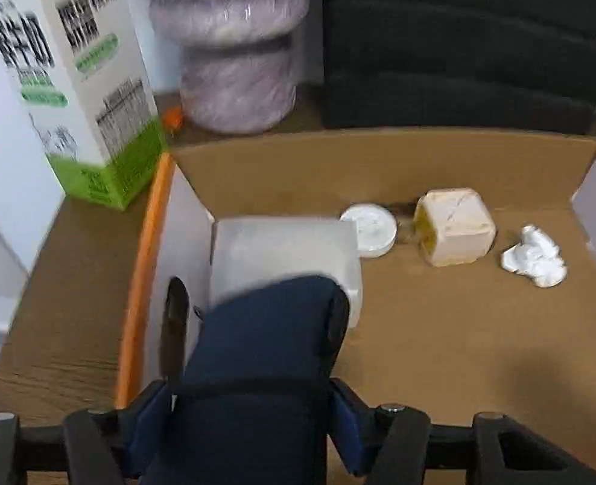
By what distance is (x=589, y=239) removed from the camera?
30.7 centimetres

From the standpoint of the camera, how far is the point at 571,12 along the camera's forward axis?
27.8cm

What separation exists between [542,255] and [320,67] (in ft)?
0.918

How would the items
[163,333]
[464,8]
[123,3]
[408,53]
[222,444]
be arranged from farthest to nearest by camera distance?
[408,53], [464,8], [123,3], [163,333], [222,444]

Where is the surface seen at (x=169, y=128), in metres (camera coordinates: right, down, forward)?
(-0.117, -0.108, 0.400)

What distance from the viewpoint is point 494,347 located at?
0.256 metres

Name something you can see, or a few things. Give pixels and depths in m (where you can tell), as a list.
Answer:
- navy blue case (272,332)
- vase (229,12): 0.293 m
- white lid (371,229): 0.302 m
- beige cube (455,227): 0.273 m
- milk carton (72,55): 0.234 m
- white plastic container (283,247): 0.260 m

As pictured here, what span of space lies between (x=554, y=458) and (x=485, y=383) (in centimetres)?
18.4

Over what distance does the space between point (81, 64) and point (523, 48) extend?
330mm

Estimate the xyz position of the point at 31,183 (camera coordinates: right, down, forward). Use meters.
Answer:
(-0.402, -0.097, 0.596)

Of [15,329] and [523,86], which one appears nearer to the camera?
[15,329]

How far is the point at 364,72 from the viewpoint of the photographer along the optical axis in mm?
344

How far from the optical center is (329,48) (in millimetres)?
330

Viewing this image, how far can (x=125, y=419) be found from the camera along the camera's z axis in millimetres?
99

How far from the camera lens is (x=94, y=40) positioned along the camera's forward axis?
247mm

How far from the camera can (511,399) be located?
23.3cm

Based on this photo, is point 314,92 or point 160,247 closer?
point 160,247

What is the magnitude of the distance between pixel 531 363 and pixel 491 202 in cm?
12.7
